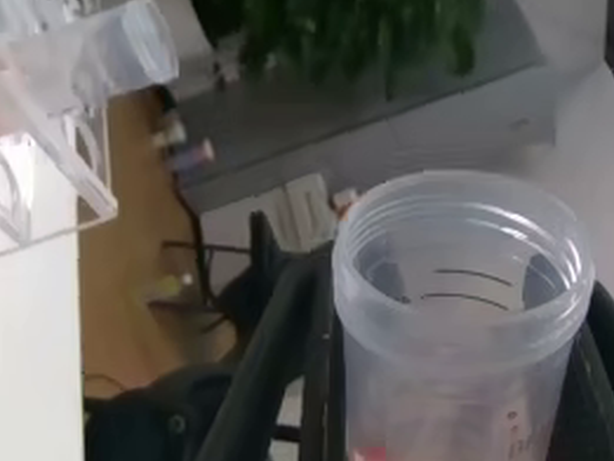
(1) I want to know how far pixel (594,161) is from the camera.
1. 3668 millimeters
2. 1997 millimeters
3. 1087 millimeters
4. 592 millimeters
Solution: 1
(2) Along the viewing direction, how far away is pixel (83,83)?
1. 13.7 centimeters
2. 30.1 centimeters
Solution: 2
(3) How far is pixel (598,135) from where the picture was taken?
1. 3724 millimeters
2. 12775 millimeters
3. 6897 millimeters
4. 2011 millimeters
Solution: 1
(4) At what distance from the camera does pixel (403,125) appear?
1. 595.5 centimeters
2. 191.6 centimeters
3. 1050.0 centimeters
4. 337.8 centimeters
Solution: 4
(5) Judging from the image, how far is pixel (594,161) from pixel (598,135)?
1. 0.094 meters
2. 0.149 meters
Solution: 2
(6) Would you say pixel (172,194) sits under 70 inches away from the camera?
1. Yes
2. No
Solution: 2
